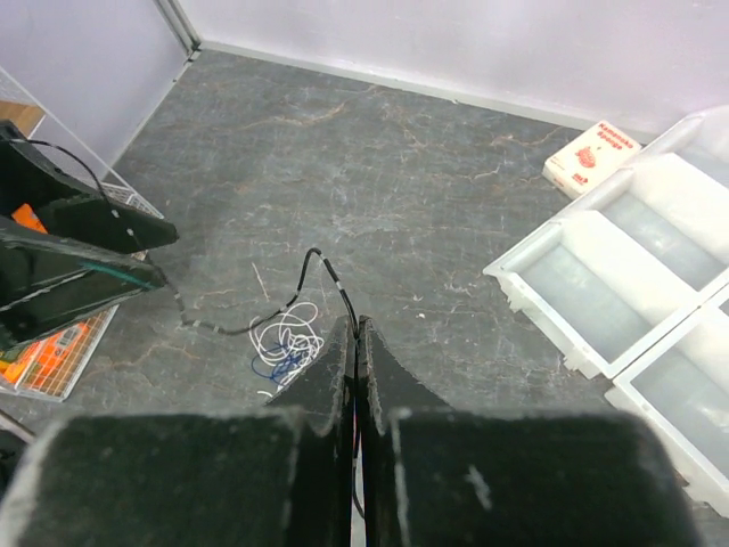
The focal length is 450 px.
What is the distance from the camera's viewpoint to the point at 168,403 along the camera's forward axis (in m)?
0.579

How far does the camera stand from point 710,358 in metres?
0.460

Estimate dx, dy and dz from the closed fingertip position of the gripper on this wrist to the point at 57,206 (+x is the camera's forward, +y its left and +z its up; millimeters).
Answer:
(134, 194, 61)

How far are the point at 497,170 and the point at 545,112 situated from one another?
0.421ft

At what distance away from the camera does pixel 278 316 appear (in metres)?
0.604

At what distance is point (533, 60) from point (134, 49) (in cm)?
68.5

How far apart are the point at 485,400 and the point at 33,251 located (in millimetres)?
454

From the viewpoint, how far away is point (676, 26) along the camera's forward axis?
0.507 meters

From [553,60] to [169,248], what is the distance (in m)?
0.619

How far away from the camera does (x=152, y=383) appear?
594mm

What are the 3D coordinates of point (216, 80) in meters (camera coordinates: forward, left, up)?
(0.821, 0.270, 0.360)

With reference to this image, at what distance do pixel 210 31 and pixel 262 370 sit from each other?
26.98 inches

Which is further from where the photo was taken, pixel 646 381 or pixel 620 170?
pixel 620 170

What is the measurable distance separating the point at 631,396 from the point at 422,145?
0.439 m

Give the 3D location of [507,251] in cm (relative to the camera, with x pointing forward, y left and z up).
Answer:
(58.7, -19.1, 3.0)

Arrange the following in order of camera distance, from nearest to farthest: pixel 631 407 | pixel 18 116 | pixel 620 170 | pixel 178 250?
pixel 631 407 < pixel 18 116 < pixel 620 170 < pixel 178 250

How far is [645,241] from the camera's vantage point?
555mm

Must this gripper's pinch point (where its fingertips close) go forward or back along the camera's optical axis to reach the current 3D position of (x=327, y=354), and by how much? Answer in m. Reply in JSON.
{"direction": "back", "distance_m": 0.039}

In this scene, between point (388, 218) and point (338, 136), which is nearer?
point (388, 218)

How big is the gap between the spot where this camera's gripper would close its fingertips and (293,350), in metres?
0.447

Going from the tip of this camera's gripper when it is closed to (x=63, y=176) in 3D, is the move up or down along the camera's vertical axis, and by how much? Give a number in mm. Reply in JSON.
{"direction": "up", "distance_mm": 82}

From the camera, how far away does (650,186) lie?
55.0 centimetres

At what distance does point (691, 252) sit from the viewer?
538mm

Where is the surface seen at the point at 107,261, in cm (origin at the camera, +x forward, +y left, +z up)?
(23.7, 13.7, 0.7)

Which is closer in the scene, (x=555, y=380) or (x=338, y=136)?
(x=555, y=380)

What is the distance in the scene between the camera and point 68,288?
237mm

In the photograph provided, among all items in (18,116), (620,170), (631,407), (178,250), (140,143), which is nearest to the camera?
(631,407)
